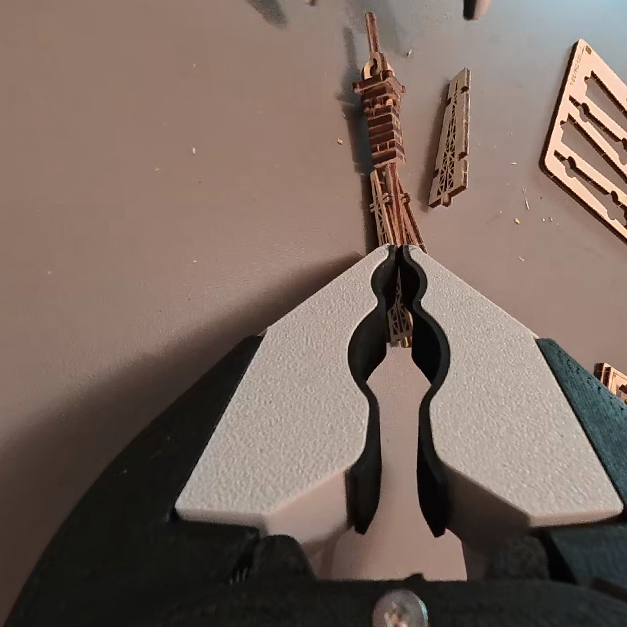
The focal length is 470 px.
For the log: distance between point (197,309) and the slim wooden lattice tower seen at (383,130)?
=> 8.5 centimetres
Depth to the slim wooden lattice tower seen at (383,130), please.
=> 15.9 centimetres
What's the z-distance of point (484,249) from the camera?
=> 18.2 centimetres
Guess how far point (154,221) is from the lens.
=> 14.0 centimetres
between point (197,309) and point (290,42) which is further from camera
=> point (290,42)
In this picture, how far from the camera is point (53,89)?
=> 13.5 centimetres
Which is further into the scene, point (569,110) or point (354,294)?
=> point (569,110)
